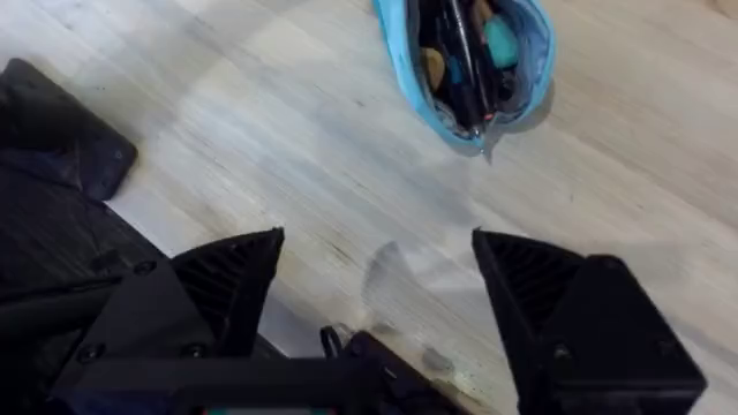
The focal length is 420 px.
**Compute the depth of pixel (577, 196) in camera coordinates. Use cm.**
Depth: 35.1 cm.

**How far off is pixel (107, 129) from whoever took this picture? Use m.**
About 0.453 m.

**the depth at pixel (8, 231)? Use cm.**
Approximately 164.6 cm.

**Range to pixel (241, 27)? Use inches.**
The depth is 16.8 in.

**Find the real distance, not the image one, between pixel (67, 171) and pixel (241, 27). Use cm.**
Just about 24.8 cm.

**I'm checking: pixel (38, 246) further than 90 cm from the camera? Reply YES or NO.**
YES.

